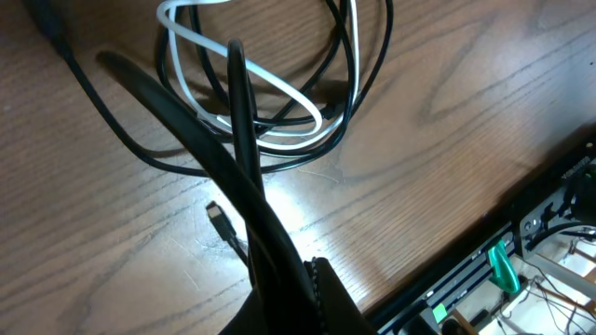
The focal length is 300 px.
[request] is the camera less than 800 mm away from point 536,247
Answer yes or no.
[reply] Yes
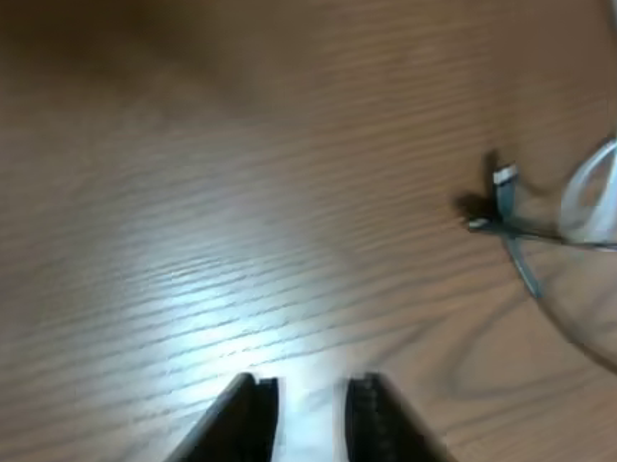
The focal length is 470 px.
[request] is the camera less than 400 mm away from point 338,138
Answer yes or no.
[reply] Yes
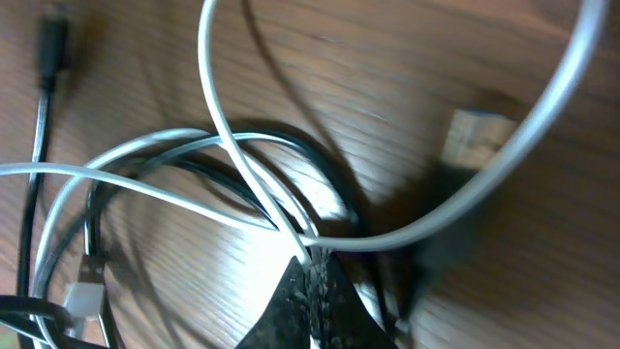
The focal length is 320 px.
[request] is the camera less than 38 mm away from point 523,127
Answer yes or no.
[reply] No
